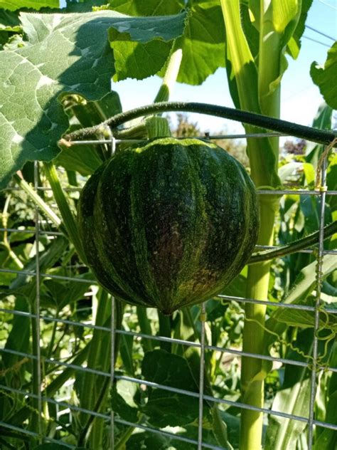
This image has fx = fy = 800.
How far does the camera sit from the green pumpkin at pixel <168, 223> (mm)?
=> approximately 828 mm
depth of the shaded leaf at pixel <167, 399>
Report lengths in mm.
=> approximately 1027 mm
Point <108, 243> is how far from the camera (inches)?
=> approximately 34.1 in
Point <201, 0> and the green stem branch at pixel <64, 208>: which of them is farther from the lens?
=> point <201, 0>
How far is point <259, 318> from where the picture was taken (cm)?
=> approximately 100.1 cm
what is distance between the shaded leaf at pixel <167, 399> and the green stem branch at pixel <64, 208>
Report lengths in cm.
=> approximately 27.8 cm
